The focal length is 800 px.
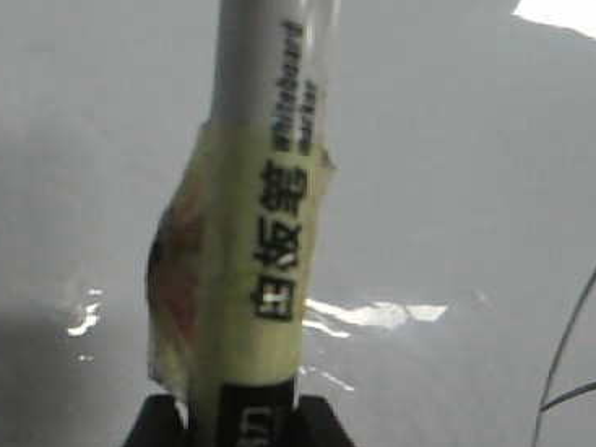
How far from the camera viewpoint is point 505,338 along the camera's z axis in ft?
0.746

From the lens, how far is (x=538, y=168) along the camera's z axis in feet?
0.764

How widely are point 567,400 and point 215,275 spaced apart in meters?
0.178

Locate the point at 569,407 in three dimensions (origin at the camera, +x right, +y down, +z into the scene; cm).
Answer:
(7.8, 5.3, 24.1)

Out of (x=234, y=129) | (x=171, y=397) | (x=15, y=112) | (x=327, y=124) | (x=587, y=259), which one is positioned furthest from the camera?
(x=587, y=259)

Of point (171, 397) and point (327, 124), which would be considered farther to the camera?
point (327, 124)

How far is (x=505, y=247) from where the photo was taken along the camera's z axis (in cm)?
22.7

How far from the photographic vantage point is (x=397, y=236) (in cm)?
20.6

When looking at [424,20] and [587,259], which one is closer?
[424,20]

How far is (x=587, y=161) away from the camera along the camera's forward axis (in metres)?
0.243

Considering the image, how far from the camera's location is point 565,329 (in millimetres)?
240

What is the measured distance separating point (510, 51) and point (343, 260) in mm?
79

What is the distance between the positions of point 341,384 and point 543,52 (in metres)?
0.111

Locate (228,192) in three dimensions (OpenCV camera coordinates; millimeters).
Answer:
(-8, -3, 90)

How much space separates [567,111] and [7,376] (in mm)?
171

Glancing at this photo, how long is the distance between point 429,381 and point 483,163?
6.0 cm

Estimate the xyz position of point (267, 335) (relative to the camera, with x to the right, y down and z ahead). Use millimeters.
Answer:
(-4, 13, 93)

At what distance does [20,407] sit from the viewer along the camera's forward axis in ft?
0.511

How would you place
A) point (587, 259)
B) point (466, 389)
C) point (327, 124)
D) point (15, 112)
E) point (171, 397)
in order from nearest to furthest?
point (171, 397) → point (15, 112) → point (327, 124) → point (466, 389) → point (587, 259)

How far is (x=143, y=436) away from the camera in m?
0.097

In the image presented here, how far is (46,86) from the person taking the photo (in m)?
0.158

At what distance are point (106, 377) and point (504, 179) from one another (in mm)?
123

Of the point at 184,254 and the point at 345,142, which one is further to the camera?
the point at 345,142
